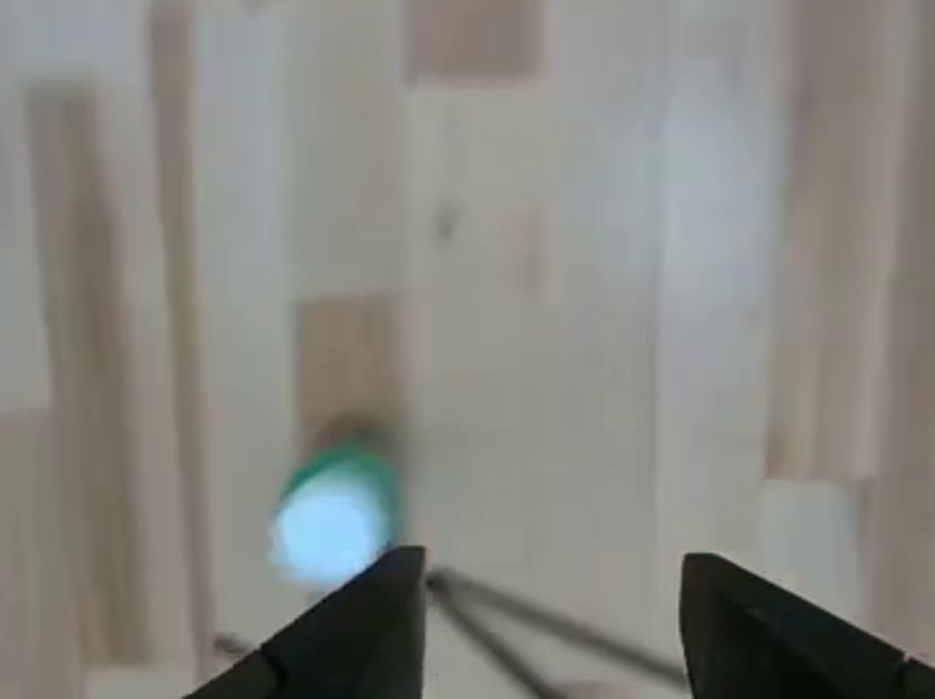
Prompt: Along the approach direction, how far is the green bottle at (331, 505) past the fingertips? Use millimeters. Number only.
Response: 98

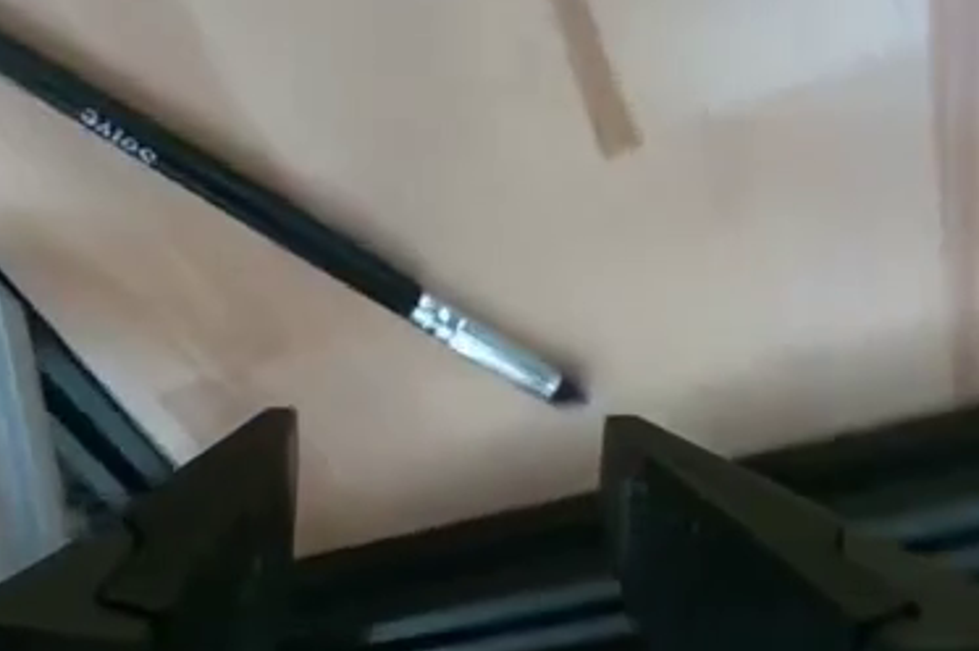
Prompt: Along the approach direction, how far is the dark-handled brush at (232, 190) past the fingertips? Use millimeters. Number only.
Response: 35

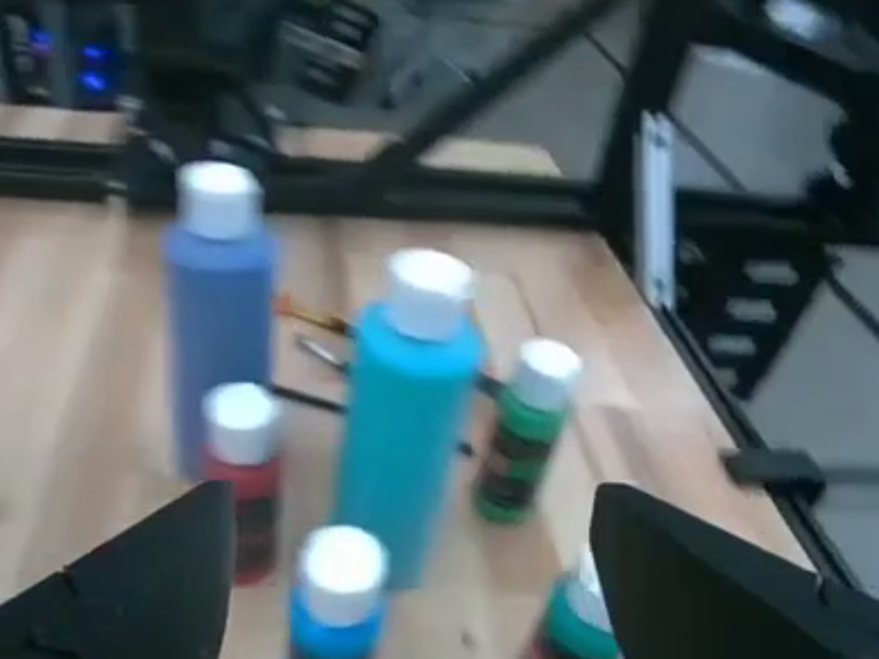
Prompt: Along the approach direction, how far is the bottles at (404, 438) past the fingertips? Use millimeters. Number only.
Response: 160

